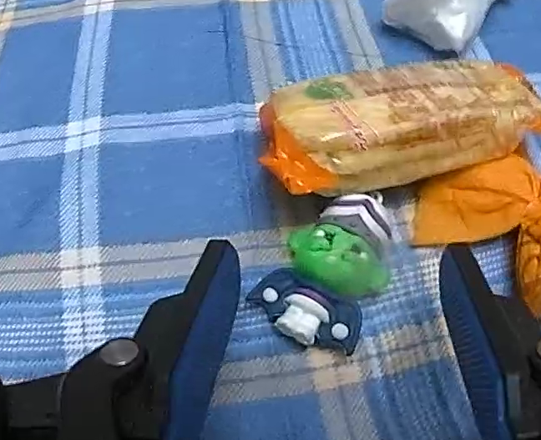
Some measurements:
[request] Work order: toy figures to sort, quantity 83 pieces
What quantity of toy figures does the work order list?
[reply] The work order lists 83 pieces.
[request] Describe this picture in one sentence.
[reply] Two dark gripper fingers reach toward a small toy figure with a green face, which lies on a blue plaid cloth near a wrapped snack, an orange cloth item and a whitish object.
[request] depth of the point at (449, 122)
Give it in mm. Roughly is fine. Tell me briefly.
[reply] Somewhere near 137 millimetres.
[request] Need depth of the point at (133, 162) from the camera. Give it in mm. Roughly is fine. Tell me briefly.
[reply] Roughly 161 millimetres.
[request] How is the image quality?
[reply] Evenly lit but a bit soft and blurry.
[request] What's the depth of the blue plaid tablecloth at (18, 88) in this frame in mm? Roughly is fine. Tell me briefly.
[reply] 173 millimetres.
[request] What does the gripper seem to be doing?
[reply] It seems to be lining up to pick up a small toy figure.
